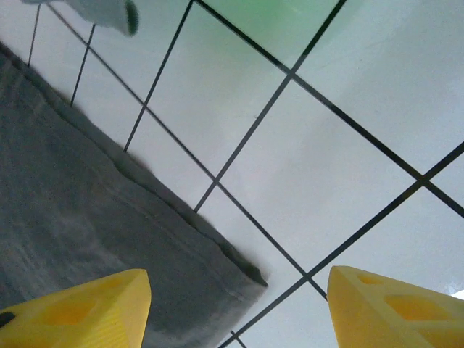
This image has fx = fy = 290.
Prompt: If a grasp were aimed at the exact centre of this view, on which side of the gripper would the shirt at [72, 217] be, left or right?
Response: left

Prompt: Swiping the tile at [326, 181] toward the gripper: right or left, from the camera's view?
Response: left

